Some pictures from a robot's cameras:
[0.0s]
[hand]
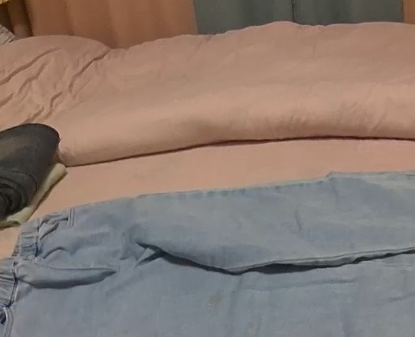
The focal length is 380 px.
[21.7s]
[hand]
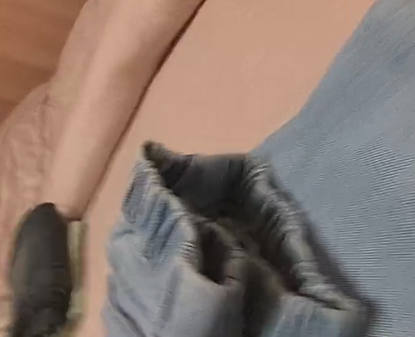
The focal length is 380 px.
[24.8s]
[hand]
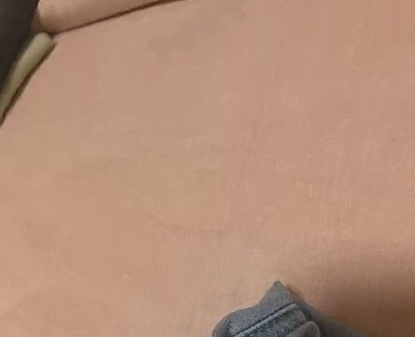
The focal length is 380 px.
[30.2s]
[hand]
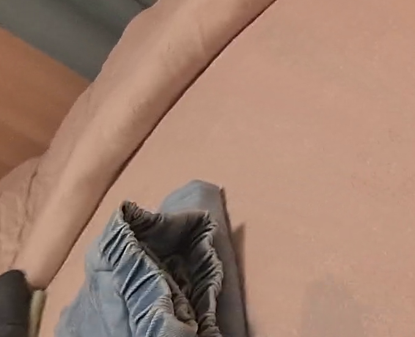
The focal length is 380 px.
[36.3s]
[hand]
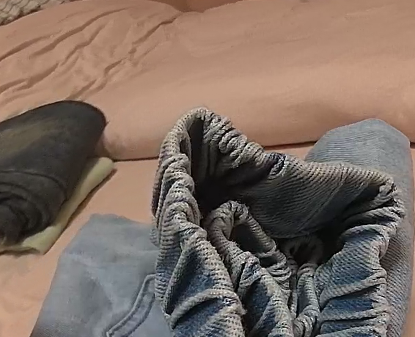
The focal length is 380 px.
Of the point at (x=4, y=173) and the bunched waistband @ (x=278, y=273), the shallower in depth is the bunched waistband @ (x=278, y=273).
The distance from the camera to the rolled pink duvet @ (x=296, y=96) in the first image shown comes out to 61.1 cm.
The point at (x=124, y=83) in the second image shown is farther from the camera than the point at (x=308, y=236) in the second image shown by 32.4 cm.
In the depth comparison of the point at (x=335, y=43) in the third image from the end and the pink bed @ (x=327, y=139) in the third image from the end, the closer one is the pink bed @ (x=327, y=139) in the third image from the end.
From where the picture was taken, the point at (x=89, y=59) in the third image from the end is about 35.9 cm away.
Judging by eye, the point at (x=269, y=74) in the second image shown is 25.0 cm from the camera.
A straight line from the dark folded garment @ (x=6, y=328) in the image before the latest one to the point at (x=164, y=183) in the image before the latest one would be 49.6 cm long.
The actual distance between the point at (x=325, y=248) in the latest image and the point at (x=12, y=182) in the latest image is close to 40.7 cm.
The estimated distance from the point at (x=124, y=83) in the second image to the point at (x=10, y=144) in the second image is 80.6 cm.
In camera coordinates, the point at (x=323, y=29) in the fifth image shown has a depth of 70.0 cm.
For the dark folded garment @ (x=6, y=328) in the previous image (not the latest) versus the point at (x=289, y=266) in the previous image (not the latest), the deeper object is the dark folded garment @ (x=6, y=328) in the previous image (not the latest).
